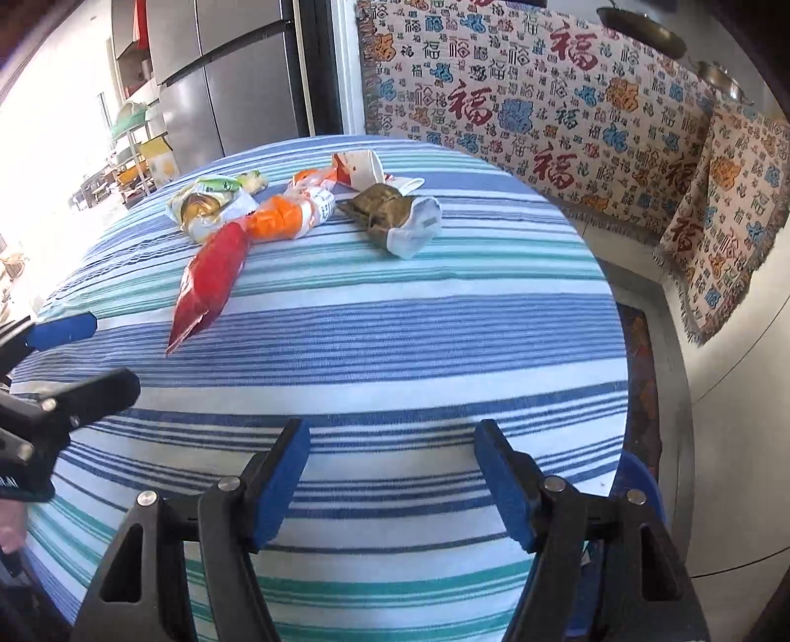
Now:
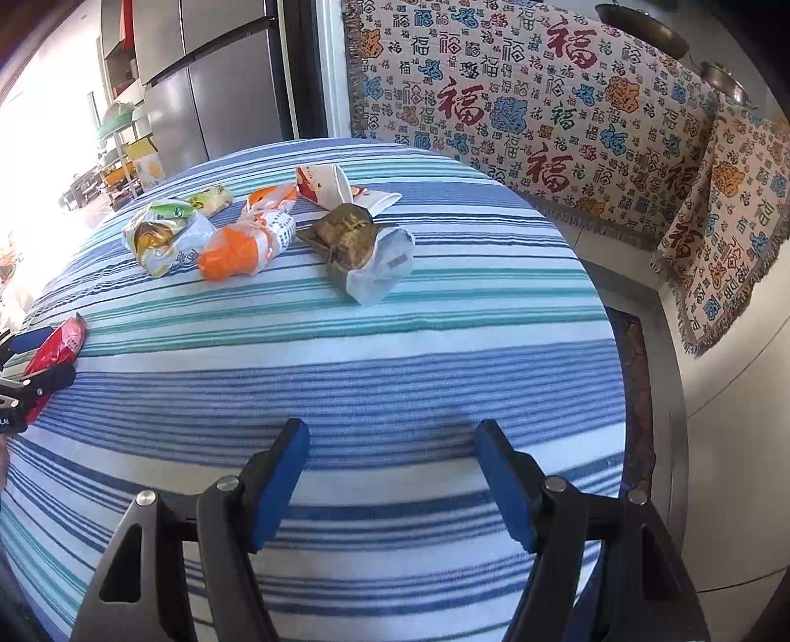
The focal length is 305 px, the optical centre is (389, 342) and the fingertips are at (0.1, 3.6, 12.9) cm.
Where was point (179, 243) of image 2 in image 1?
[225, 214]
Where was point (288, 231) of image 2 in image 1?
[329, 204]
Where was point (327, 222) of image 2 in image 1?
[365, 196]
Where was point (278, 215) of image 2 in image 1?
[320, 191]
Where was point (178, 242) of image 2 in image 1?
[225, 213]
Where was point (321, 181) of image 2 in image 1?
[357, 165]
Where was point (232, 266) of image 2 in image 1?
[280, 228]
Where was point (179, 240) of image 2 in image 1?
[225, 211]
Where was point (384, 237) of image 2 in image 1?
[418, 204]
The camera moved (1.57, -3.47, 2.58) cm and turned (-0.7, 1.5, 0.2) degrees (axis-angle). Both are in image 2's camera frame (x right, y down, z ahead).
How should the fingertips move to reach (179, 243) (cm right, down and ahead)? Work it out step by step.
Match in image 1: (225, 214)
Lens distortion: too large to triangulate
Depth ≈ 18.2 cm
Right of the camera ≈ -15.9 cm
Down from the camera ≈ -7.4 cm
From the fingertips = (right, down, depth) - fingertips = (-15.9, -7.4, 18.2) - (0.1, 3.6, 12.9) = (-16.0, -11.0, 5.3) cm
Between the fingers? no
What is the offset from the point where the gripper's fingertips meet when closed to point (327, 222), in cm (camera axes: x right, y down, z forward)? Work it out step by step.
Match in image 1: (365, 196)
Lens distortion: too large to triangulate
Depth ≈ 18.3 cm
Right of the camera ≈ -4.0 cm
Down from the camera ≈ -7.7 cm
From the fingertips = (right, down, depth) - fingertips = (-4.0, -7.7, 18.3) - (0.1, 3.6, 12.9) = (-4.1, -11.3, 5.4) cm
Between the fingers? no
